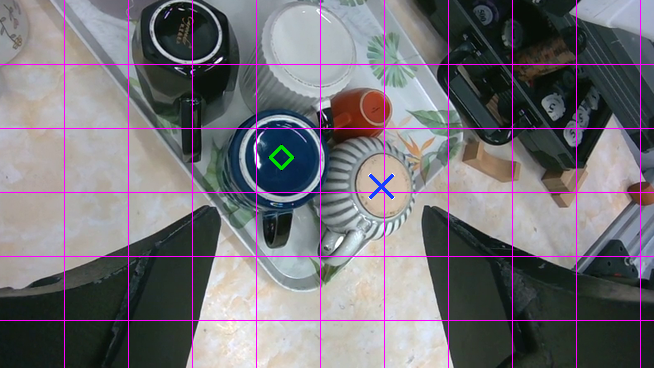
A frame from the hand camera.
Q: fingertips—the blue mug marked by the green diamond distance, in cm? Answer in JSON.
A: {"answer_cm": 14.2}
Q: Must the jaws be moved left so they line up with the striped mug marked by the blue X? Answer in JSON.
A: {"answer": false}
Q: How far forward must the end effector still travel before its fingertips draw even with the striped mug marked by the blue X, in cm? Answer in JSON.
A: {"answer_cm": 11.5}
